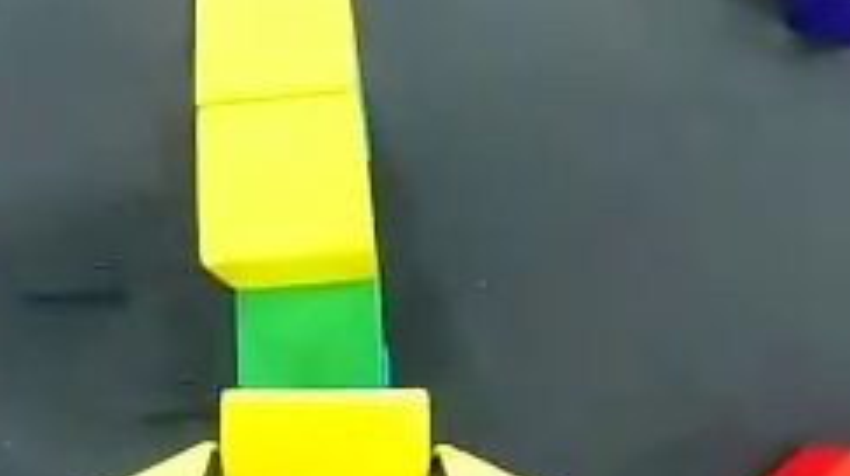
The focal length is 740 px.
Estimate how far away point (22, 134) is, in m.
0.240
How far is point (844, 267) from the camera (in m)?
0.196
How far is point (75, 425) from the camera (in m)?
0.209
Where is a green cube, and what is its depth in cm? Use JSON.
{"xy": [316, 334], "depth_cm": 14.9}
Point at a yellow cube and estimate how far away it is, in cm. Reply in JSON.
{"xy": [327, 467], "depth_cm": 11.1}
